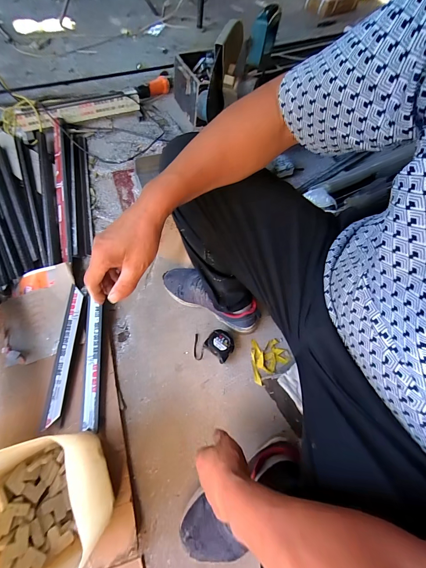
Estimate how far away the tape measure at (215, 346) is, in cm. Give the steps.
Endpoints: (193, 346), (234, 346)
True size ≈ 10.9 cm
Apparent size = 234 − 193 = 41 px
Focal length ≈ 260 px
Depth = focal length × true size / apparent size = 260 × 10.9 / 41 = 69.1 cm
